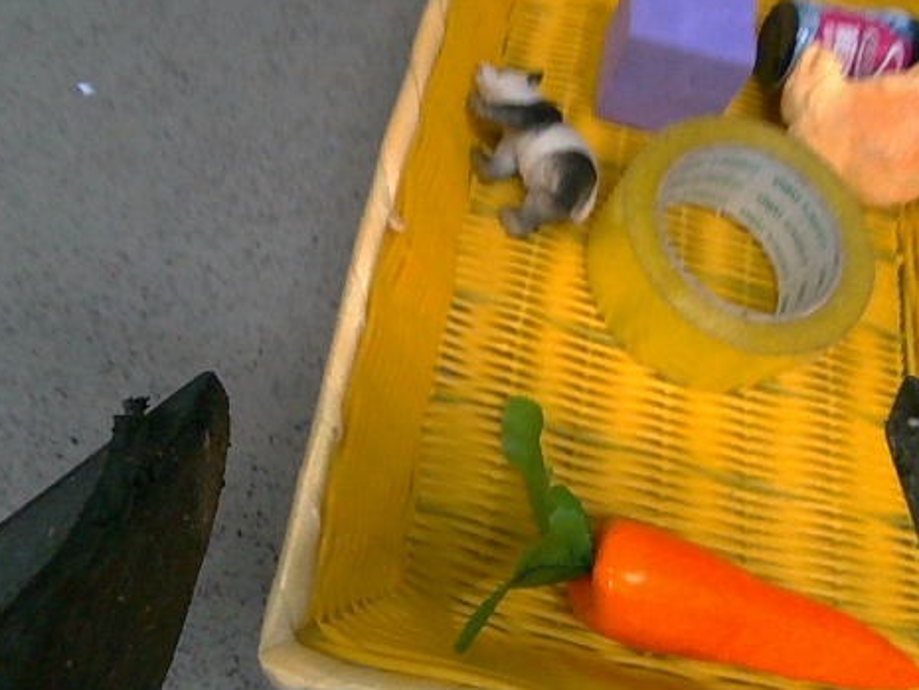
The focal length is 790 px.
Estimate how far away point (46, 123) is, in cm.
34.3
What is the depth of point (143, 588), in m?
0.080
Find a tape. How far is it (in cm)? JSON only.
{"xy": [740, 169], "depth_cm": 34.9}
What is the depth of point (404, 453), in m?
0.282
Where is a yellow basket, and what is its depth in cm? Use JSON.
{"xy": [463, 317], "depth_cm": 32.9}
